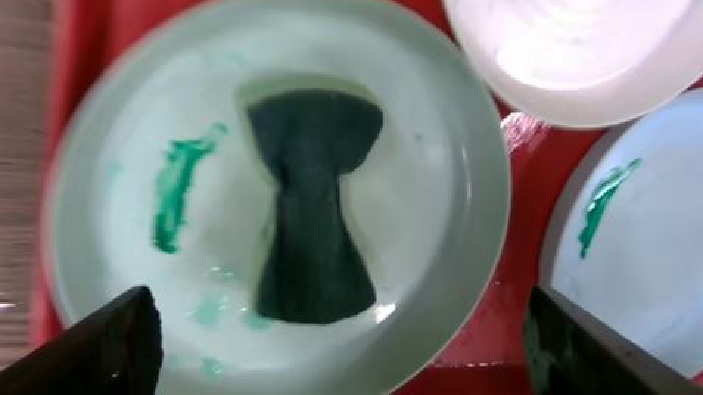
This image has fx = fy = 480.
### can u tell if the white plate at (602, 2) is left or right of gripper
right

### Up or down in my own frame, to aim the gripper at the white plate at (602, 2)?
up

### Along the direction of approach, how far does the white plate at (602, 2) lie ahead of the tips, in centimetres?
16.2

